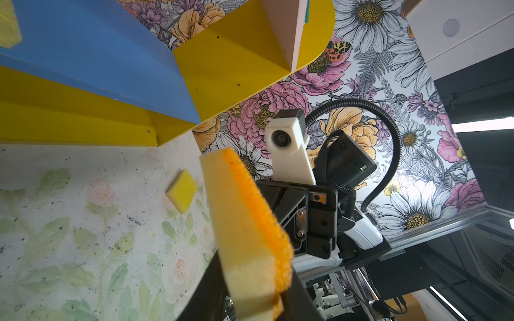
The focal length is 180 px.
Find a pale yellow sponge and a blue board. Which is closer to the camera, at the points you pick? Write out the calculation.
Pale yellow sponge: at (181, 192), depth ≈ 48.4 cm
Blue board: at (86, 46), depth ≈ 21.6 cm
Compare the depths: 21.6 < 48.4
Closer: blue board
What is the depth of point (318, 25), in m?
0.42
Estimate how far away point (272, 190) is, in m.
0.20
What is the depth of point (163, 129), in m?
0.50
